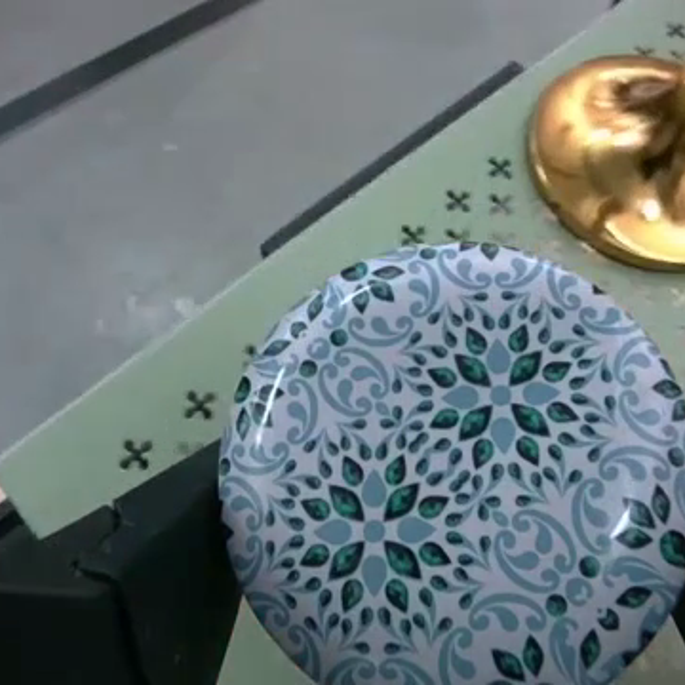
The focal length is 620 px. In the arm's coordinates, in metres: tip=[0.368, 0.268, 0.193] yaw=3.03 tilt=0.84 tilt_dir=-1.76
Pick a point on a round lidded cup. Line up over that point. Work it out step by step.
Round lidded cup: at (461, 467)
Where the gripper would land: (448, 455)
Gap right in the picture: about -0.004 m
Gap up in the picture: about -0.011 m
Picture right, in the arm's axes = (cos(yaw), sin(yaw)) = (cos(3.03), sin(3.03)) = (-0.994, 0.111)
Picture up, in the arm's axes = (-sin(yaw), cos(yaw)) = (-0.111, -0.994)
Move = gap right * picture right + gap up * picture up = -0.004 * (-0.994, 0.111) + (-0.011) * (-0.111, -0.994) = (0.005, 0.010) m
New position = tip + move = (0.368, 0.268) + (0.005, 0.010) = (0.373, 0.278) m
Length of the move = sqrt(0.005^2 + 0.010^2) = 0.011 m
Already lined up (within 0.02 m)? 0.011 < 0.02, so yes
